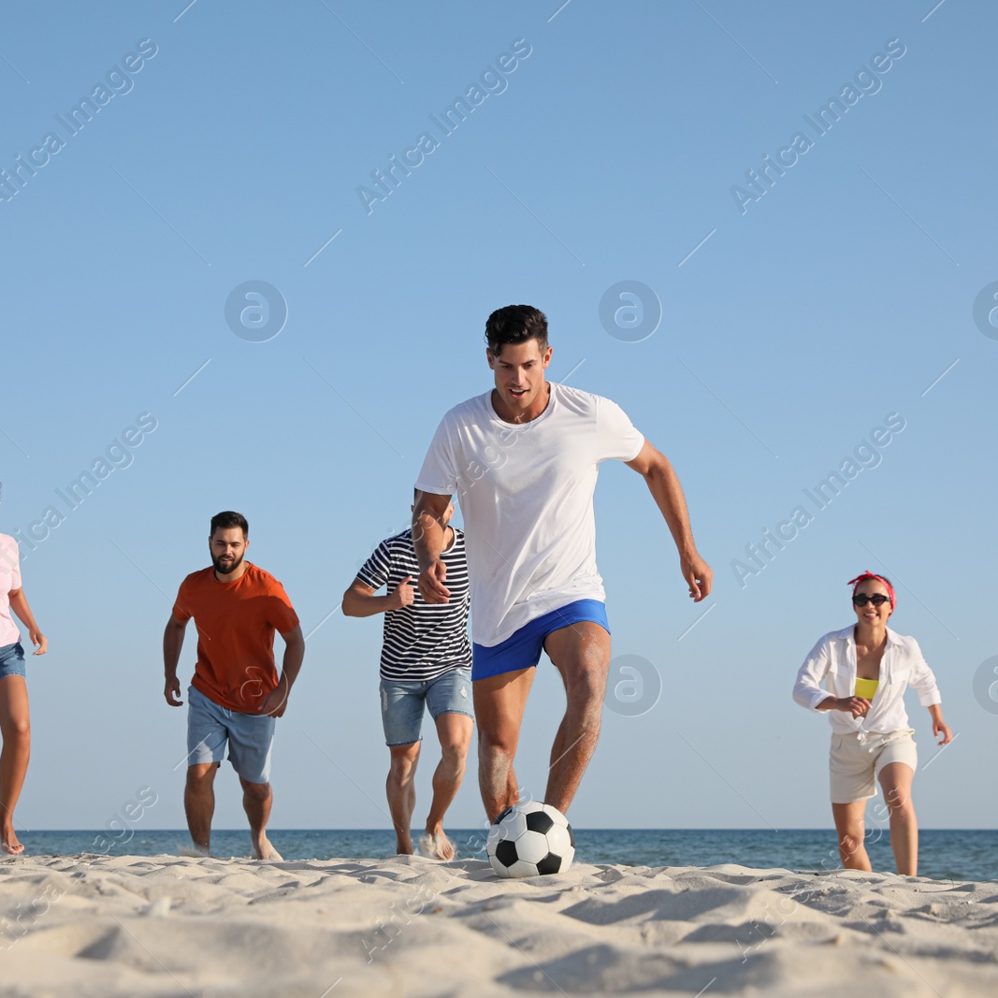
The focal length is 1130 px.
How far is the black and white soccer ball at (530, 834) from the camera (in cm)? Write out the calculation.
Endpoints: (485, 844), (574, 845)
Real size ≈ 31.5 cm
Size in the image = sqrt((574 - 485)^2 + (845 - 844)^2) = 89 px
Depth = focal length * real size / size in the image = 1130 * 31.5 / 89 = 399.9 cm
